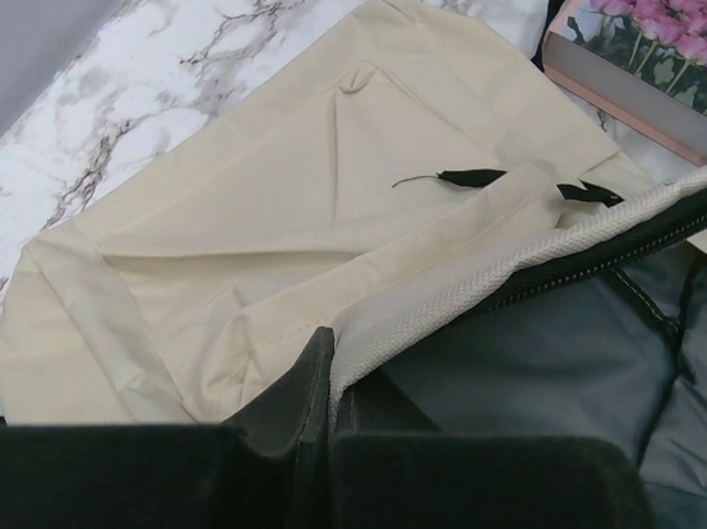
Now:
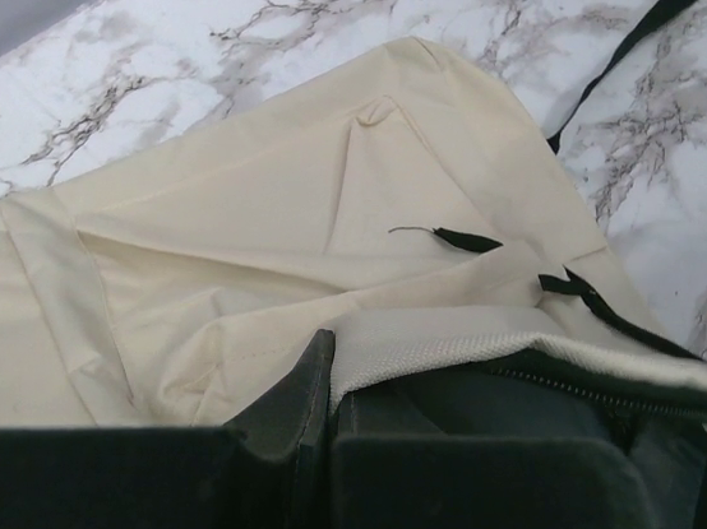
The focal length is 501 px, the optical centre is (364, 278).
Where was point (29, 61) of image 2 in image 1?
[24, 137]
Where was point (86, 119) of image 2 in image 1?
[88, 173]
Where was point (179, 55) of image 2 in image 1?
[156, 90]
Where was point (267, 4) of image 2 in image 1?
[224, 19]
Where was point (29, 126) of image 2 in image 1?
[39, 195]
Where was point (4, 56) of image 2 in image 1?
[1, 139]
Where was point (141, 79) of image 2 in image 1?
[128, 122]
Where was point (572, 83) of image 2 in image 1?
[536, 3]
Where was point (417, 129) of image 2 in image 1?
[400, 88]
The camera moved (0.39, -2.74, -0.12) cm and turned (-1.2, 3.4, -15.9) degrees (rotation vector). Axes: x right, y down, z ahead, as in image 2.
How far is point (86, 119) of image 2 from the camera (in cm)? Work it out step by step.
Match in image 1: (88, 173)
Lens distortion: small
With the camera's turn undone = (88, 173) rotated by (1.2, -3.4, 15.9) degrees = (89, 80)
Disparity in y = 80 - 119 = -39 px
Pixels from centre = 80 - 278 = -198 px
Depth = (focal length * move down - pixels from centre * move ahead) / disparity = (501 * (-2.74) - (-198) * (-0.12)) / (-39) = (-1372.74 - 23.76) / (-39) = -1396.5 / (-39) = 35.8 cm
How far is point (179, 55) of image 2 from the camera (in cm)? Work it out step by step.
Match in image 1: (156, 90)
Lens distortion: small
With the camera's turn undone = (156, 90) rotated by (1.2, -3.4, 15.9) degrees = (182, 18)
Disparity in y = 18 - 55 = -37 px
Pixels from centre = 18 - 278 = -260 px
Depth = (focal length * move down - pixels from centre * move ahead) / disparity = (501 * (-2.74) - (-260) * (-0.12)) / (-37) = (-1372.74 - 31.2) / (-37) = -1403.94 / (-37) = 37.9 cm
